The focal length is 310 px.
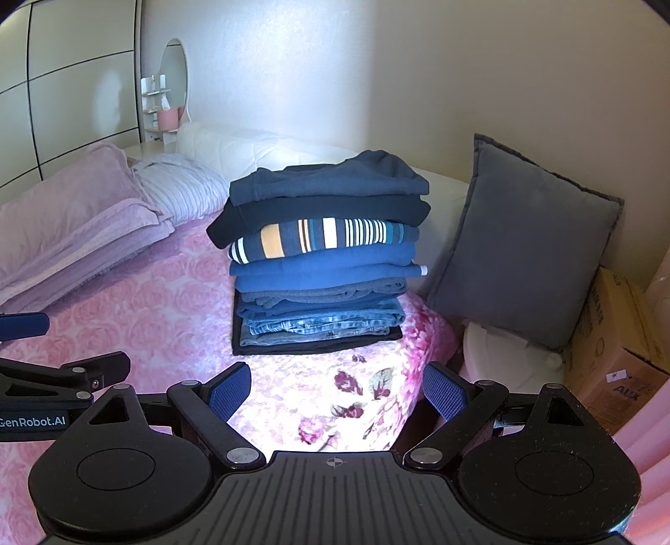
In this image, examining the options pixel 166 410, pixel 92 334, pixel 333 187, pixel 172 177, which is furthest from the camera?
pixel 172 177

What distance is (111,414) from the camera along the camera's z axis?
2.75 inches

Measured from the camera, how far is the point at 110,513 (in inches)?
1.34

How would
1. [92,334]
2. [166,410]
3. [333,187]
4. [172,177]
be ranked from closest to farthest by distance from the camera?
[166,410] → [333,187] → [92,334] → [172,177]

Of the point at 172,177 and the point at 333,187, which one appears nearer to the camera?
the point at 333,187

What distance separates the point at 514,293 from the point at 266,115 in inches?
44.82

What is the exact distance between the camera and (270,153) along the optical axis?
101.6cm

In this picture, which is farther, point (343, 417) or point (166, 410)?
point (343, 417)

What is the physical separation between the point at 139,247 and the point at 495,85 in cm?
116.1

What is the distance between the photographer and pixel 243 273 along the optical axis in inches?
21.43

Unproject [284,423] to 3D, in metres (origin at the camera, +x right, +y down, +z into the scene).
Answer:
(-0.082, 0.239, 0.544)

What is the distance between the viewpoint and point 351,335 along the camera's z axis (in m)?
0.65

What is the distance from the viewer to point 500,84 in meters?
0.63

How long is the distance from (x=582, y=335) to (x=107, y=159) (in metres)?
1.50

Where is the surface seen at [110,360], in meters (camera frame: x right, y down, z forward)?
(-0.136, 0.041, 0.158)

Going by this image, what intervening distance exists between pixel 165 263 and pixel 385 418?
79.5 centimetres

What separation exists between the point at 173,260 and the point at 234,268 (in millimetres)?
514

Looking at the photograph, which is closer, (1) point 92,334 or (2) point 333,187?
(2) point 333,187

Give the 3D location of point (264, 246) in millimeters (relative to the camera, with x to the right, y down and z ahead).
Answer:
(-106, -79, 513)

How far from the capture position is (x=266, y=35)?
0.93 m

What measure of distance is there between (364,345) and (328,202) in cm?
30.9

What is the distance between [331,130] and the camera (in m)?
1.02

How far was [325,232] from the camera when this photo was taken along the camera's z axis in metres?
0.51
